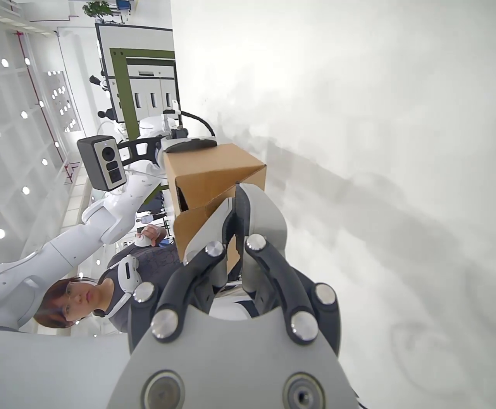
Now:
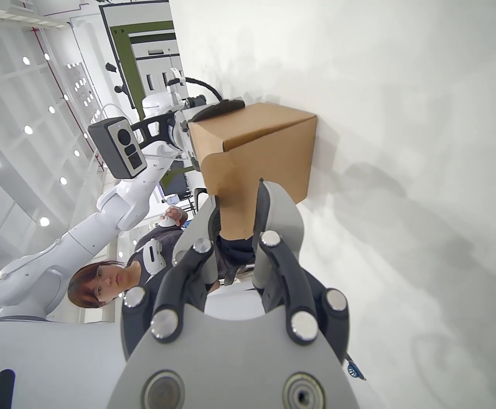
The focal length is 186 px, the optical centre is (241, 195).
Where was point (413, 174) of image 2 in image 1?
[359, 194]
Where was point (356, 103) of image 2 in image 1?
[325, 148]
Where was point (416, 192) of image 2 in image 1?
[362, 206]
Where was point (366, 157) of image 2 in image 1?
[332, 183]
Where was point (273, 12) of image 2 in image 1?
[271, 79]
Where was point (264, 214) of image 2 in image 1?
moved
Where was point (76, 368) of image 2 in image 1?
[59, 378]
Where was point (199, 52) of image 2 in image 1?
[201, 88]
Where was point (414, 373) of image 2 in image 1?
[373, 346]
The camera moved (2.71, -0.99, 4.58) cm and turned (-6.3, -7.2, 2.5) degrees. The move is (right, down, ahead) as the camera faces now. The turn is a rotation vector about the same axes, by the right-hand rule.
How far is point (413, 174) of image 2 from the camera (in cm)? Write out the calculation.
Match in image 1: (359, 194)
Lens distortion: too large to triangulate
Estimated depth ≈ 8.9 cm
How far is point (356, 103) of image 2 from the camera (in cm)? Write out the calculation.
Match in image 1: (325, 148)
Lens distortion: too large to triangulate
Estimated depth ≈ 10.6 cm
